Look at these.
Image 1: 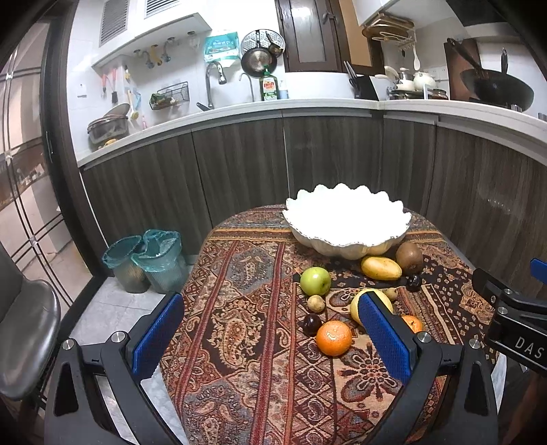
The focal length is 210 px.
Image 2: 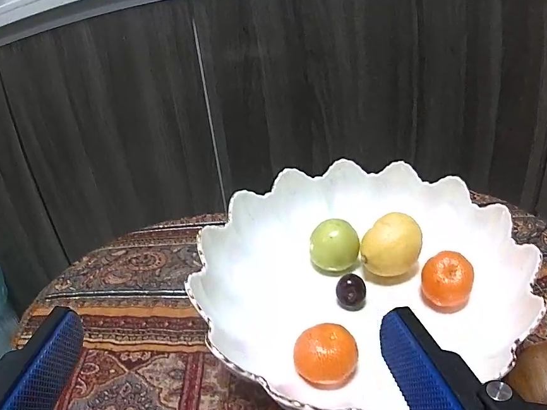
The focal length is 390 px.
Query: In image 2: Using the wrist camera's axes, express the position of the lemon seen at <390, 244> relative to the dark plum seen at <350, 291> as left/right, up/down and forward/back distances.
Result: right 1.5 inches, up 1.5 inches, forward 0.3 inches
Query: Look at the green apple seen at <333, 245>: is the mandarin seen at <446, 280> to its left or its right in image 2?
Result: right
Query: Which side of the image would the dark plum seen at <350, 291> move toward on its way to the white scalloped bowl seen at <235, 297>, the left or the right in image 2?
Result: left
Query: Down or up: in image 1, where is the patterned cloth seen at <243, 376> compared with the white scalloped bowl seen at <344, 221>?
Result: down
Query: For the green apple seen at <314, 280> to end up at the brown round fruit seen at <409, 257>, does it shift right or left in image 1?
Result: right
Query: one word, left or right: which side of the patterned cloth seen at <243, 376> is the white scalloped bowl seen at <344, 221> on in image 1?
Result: right
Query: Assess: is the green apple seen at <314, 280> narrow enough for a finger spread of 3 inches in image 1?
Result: yes
